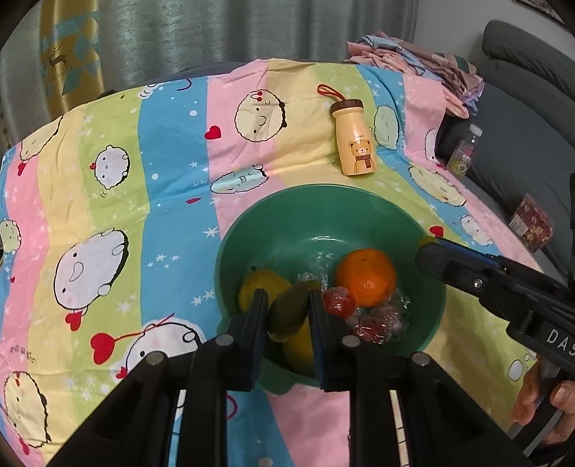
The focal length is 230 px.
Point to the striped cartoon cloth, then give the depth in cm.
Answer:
[138,180], 33.7 cm

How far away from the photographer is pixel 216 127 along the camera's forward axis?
34.3 centimetres

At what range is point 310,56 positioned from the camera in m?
0.747

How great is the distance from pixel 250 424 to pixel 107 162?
427mm

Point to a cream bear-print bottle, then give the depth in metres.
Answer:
(355, 143), 0.370 metres

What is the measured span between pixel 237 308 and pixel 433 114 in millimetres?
613

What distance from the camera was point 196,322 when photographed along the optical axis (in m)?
0.221

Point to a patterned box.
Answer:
[531, 221]

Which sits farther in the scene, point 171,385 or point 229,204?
point 229,204

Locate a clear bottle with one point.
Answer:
[465, 150]

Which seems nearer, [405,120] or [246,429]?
[246,429]

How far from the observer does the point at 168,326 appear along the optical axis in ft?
0.703

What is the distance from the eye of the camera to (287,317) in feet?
0.350

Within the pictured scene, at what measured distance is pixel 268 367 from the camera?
0.432 ft

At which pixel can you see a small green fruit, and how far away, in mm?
(290, 317), 107 mm

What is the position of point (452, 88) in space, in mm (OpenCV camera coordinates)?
(434, -387, 405)

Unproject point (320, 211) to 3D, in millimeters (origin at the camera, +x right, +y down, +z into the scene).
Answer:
(39, -25, 271)

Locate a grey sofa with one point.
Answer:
(534, 124)

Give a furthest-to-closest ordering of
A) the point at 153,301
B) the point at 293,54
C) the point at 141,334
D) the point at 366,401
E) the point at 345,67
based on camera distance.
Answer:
1. the point at 293,54
2. the point at 345,67
3. the point at 153,301
4. the point at 141,334
5. the point at 366,401

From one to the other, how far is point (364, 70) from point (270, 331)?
0.568m

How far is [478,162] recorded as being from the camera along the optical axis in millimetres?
464

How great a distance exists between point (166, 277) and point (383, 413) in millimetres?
277

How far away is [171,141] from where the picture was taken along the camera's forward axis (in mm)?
328
